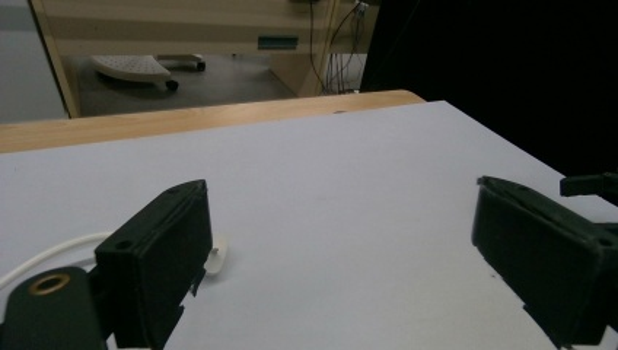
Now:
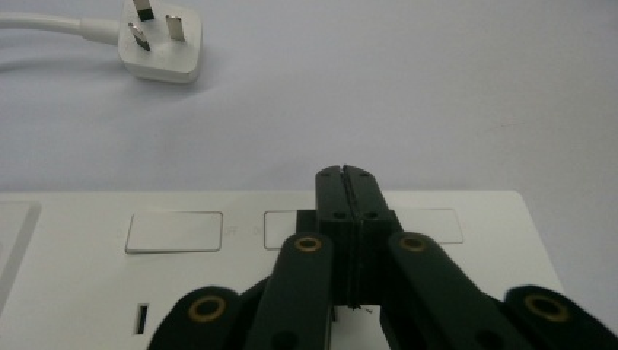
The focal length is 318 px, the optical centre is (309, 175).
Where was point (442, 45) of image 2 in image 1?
[385, 253]
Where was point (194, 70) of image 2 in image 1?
[219, 270]
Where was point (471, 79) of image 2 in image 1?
[403, 281]
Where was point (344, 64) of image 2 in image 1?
[316, 266]
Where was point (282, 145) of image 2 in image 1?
[267, 326]
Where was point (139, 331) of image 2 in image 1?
out of view
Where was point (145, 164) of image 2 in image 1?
[178, 334]
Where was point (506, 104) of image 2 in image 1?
[425, 302]
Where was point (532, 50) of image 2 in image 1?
[450, 259]
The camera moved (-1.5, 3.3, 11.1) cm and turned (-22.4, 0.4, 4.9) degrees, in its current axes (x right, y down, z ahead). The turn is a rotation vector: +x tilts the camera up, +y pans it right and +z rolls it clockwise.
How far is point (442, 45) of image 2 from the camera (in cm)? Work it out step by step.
Match in image 1: (385, 253)
Lens distortion: small
Without the rotation = (385, 253) rotated by (22.4, -0.4, -4.9) degrees = (383, 120)
Shift in y = 120 − 45 = 75 px
Pixels from centre = 120 − 175 = -55 px
Depth = (focal length × move down − pixels from centre × move ahead) ÷ shift = (318 × 3.3 − (-55) × 11.1) ÷ 75 = (1049.4 − (-610.5)) ÷ 75 = 1659.9 ÷ 75 = 22.1 cm
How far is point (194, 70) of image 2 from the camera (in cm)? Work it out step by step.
Match in image 1: (219, 270)
Lens distortion: small
Without the rotation = (219, 270) rotated by (22.4, -0.4, -4.9) degrees = (223, 150)
Shift in y = 150 − 70 = 80 px
Pixels from centre = 150 − 175 = -25 px
Depth = (focal length × move down − pixels from centre × move ahead) ÷ shift = (318 × 3.3 − (-25) × 11.1) ÷ 80 = (1049.4 − (-277.5)) ÷ 80 = 1326.9 ÷ 80 = 16.6 cm
